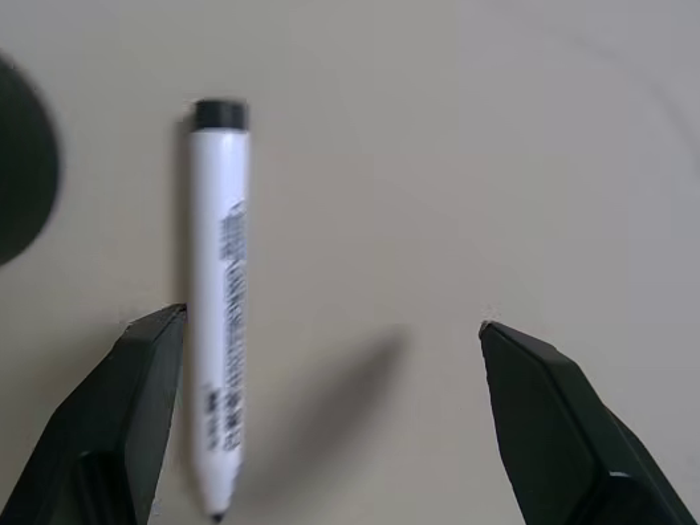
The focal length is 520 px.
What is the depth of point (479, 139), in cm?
13.4
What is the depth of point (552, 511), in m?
0.089
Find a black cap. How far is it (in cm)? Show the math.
Location: (214, 113)
Edges: (194, 115), (247, 115)
Span in pixels = 247 − 194 = 53 px
True span ≈ 1.3 cm
Depth = focal length × true span ÷ span in pixels = 520 × 1.3 ÷ 53 = 12.8 cm
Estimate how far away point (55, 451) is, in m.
0.072
